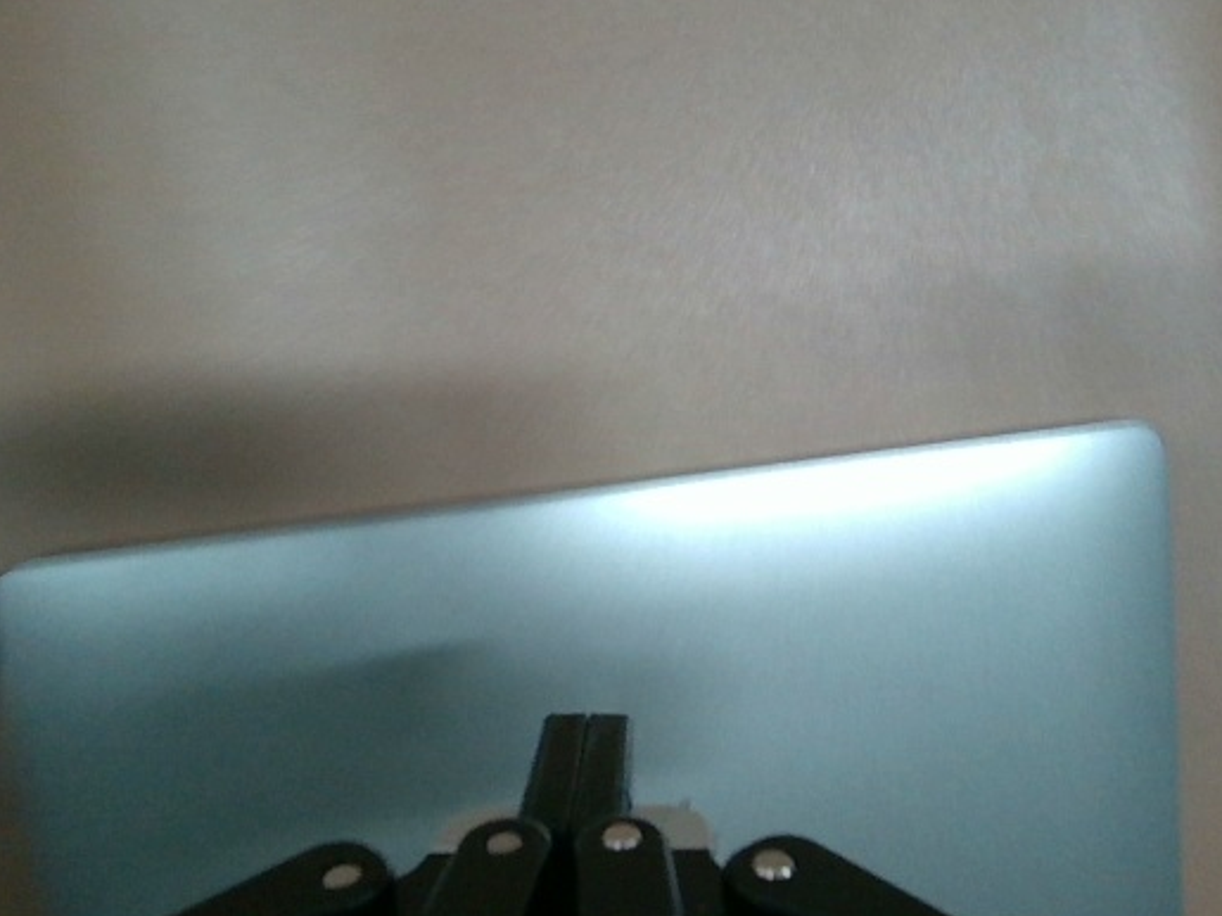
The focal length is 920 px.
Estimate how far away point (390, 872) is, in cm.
11.2
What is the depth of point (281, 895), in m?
0.10
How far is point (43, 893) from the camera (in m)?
0.23
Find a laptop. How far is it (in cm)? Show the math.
Position in the image: (900, 658)
Edge pixels: (21, 762), (1172, 698)
Apparent size = sqrt((1172 - 21)**2 + (762 - 698)**2) = 1153 px
Actual size ~ 30.8 cm
Distance from the camera = focal length * actual size / apparent size = 920 * 30.8 / 1153 = 24.6 cm
